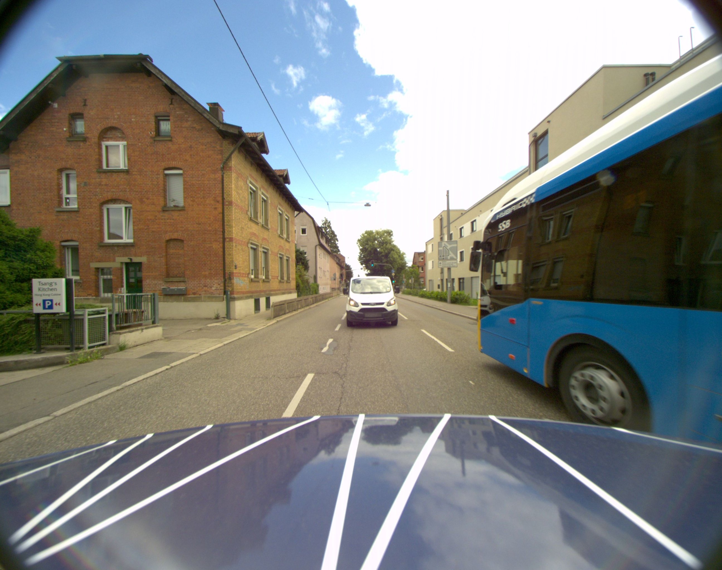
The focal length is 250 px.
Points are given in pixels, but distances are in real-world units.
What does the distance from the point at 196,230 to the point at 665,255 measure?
14.2 metres

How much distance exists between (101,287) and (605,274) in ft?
57.5

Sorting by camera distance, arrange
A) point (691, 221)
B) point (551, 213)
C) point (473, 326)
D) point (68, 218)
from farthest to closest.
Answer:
1. point (68, 218)
2. point (473, 326)
3. point (551, 213)
4. point (691, 221)

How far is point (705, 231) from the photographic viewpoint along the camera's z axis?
2239mm

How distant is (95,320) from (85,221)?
949cm

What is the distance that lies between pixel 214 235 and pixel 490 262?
2243 centimetres

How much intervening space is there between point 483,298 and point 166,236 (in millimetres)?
16762

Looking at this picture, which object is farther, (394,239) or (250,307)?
(394,239)

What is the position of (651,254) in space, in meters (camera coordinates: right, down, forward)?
(2.62, -0.30, 2.29)

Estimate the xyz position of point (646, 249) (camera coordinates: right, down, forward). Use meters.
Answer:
(2.52, -0.34, 2.25)

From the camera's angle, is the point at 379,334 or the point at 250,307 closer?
the point at 379,334

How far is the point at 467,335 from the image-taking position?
8580mm

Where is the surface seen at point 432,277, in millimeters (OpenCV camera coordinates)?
(12079, -1759, 43946)

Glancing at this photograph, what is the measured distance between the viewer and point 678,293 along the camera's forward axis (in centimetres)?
228

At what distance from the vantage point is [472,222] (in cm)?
2771

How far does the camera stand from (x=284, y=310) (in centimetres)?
1380

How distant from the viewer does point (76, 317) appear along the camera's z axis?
558cm

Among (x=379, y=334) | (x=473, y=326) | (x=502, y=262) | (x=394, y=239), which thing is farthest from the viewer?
(x=394, y=239)

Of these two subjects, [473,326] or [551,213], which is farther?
[473,326]

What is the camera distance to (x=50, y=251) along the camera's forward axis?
7.50 m

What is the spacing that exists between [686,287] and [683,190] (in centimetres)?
84

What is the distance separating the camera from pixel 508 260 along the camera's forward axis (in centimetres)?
357

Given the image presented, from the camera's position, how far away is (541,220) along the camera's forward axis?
304cm
